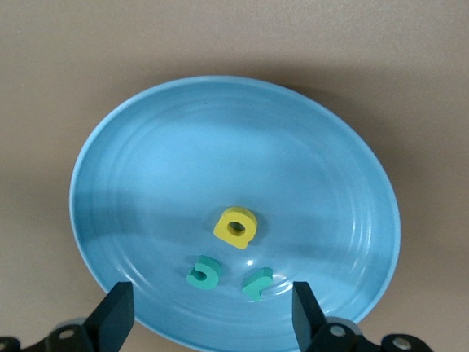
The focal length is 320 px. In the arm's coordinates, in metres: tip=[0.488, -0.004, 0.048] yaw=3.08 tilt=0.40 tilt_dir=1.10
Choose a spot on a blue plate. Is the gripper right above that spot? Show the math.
Blue plate: at (133, 160)
Going straight down, the gripper lands at: (228, 239)
Offset right in the image ≈ -0.060 m
Offset up in the image ≈ 0.049 m
Image right, in the arm's axes = (cos(yaw), sin(yaw)) = (cos(3.08), sin(3.08)) = (-0.998, 0.062)
Image up, in the arm's axes = (-sin(yaw), cos(yaw)) = (-0.062, -0.998)
Move = offset right × image right + offset up × image up = -0.060 × (-0.998, 0.062) + 0.049 × (-0.062, -0.998) = (0.057, -0.053) m
Goal = tip + move = (0.488, -0.004) + (0.057, -0.053) = (0.545, -0.057) m
Distance to move = √(0.057² + (-0.053)²) = 0.078 m
Lined up (within 0.02 m)? 0.078 ≥ 0.02, so no
